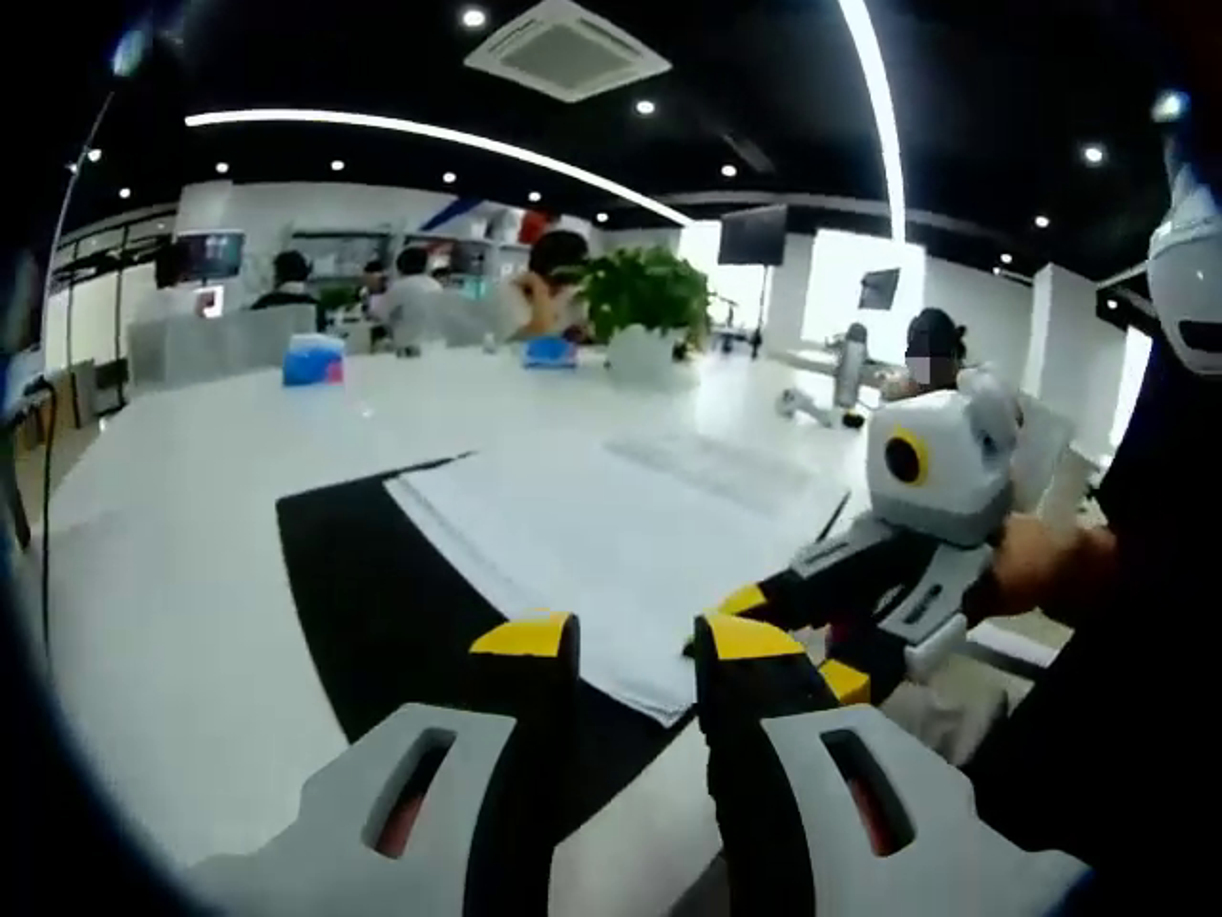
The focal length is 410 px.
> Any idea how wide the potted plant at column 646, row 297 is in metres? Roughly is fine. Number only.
0.25
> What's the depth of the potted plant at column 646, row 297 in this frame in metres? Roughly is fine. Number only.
0.78
